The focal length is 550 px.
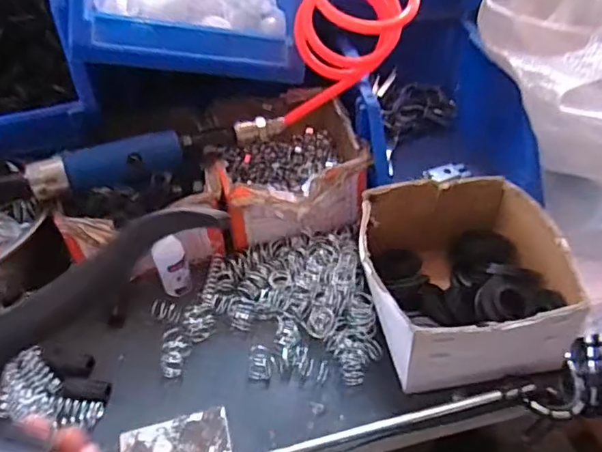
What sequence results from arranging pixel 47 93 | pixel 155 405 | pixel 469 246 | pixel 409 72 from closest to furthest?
1. pixel 155 405
2. pixel 469 246
3. pixel 47 93
4. pixel 409 72

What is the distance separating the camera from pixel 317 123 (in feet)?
1.973

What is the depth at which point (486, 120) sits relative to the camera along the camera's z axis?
0.540 meters

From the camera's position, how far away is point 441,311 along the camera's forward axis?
41.5cm

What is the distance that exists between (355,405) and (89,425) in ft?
0.631

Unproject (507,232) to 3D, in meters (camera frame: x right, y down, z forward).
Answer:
(0.174, 0.005, 0.463)

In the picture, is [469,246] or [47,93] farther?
[47,93]

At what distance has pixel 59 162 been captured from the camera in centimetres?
44.8

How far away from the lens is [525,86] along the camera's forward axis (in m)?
0.431

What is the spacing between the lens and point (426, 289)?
43.0cm

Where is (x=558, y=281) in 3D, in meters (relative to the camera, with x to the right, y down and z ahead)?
(0.187, 0.040, 0.398)

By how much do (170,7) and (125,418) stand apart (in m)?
0.356

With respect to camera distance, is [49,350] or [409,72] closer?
[49,350]

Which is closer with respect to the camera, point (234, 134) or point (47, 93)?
point (234, 134)

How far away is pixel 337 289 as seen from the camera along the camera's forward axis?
0.446 metres

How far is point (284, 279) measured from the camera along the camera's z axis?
46.8cm

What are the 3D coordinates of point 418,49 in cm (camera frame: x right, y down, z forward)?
(12.7, -19.0, 59.2)

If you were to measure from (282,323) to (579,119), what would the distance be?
27.1 centimetres

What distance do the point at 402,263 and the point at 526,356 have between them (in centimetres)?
12.0

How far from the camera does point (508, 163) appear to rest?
50.0cm

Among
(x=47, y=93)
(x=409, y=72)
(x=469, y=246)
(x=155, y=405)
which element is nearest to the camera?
(x=155, y=405)

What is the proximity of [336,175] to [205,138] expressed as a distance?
12.0cm

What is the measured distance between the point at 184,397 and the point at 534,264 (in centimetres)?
28.8
